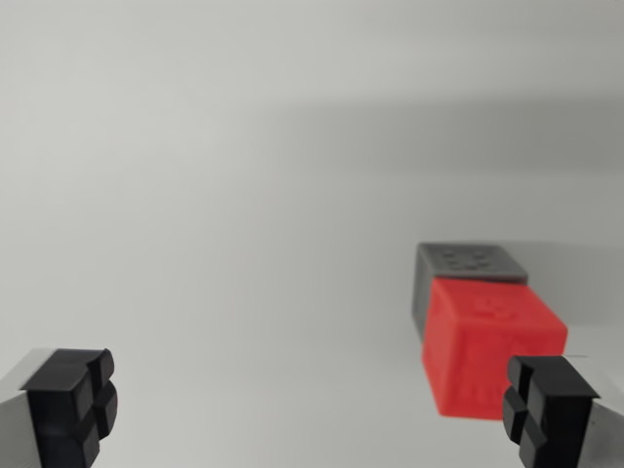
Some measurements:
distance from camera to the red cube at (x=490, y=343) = 23.9 cm.
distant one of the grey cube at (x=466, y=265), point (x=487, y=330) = The grey cube at (x=466, y=265).
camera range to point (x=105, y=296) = 34.9 cm.
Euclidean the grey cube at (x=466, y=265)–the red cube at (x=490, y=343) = 7.1 cm.
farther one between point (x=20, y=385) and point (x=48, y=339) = Point (x=48, y=339).
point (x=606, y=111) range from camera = 30.5 cm.
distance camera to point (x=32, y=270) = 34.5 cm.
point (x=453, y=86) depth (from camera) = 30.2 cm.
